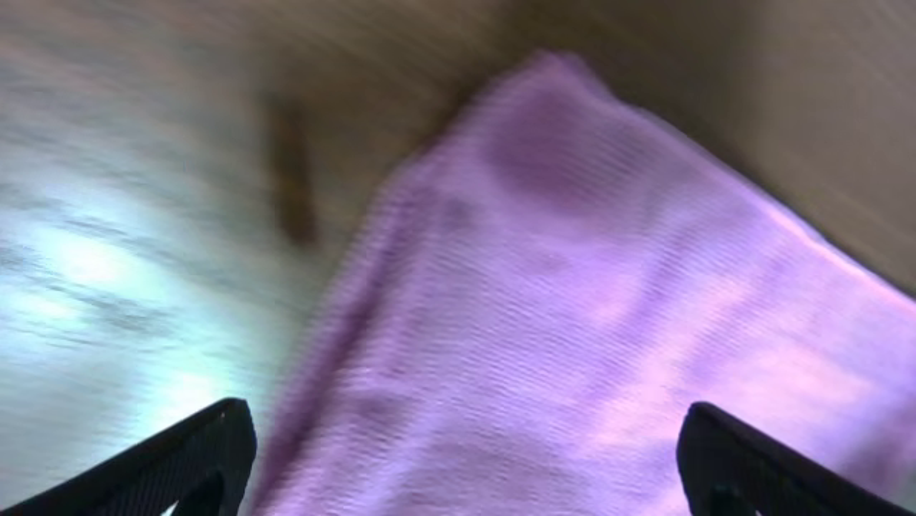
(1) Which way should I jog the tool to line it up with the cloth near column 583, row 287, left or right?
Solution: Right, judging by the image.
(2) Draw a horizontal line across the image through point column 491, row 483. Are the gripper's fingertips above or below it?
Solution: The gripper's fingertips appear above point column 491, row 483 in the image.
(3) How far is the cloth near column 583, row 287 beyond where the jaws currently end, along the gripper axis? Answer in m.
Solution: Approx. 0.068 m.
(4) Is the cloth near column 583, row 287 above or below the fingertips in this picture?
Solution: The cloth near column 583, row 287 appears above the fingertips in the picture.
